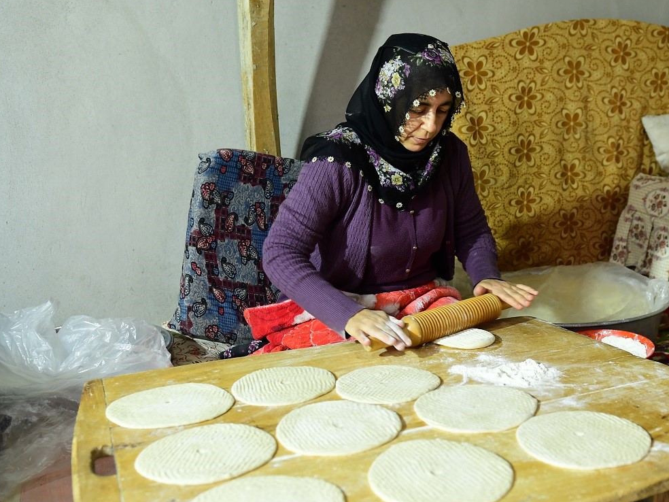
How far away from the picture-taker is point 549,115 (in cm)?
289

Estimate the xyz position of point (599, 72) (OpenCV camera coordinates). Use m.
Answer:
(1.25, -0.84, 2.97)

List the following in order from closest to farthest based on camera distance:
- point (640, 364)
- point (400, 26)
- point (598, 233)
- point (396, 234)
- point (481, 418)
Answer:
point (481, 418) < point (640, 364) < point (396, 234) < point (400, 26) < point (598, 233)

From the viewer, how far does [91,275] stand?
93.9 inches

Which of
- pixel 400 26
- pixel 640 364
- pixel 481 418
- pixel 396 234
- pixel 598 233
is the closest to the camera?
pixel 481 418

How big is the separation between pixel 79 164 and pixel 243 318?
0.80 meters

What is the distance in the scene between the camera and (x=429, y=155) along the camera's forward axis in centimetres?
177

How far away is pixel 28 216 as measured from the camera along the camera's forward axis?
2.27 meters

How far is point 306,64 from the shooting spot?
99.6 inches

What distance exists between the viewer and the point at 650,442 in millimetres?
986

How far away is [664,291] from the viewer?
234 cm

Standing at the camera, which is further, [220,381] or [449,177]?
[449,177]

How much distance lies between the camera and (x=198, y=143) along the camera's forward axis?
8.00 ft

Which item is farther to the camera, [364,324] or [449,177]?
[449,177]

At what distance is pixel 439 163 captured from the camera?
5.91 feet

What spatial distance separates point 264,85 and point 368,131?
71 centimetres

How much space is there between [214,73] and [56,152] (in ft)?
1.97

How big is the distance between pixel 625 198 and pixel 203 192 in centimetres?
218

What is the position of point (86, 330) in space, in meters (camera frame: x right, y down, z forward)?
(-0.75, 0.24, 2.04)

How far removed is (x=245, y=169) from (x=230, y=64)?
518 millimetres

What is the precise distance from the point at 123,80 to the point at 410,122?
1.14 metres

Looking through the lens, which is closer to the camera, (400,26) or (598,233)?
(400,26)

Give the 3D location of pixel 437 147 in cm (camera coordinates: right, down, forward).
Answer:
(29, -29, 177)
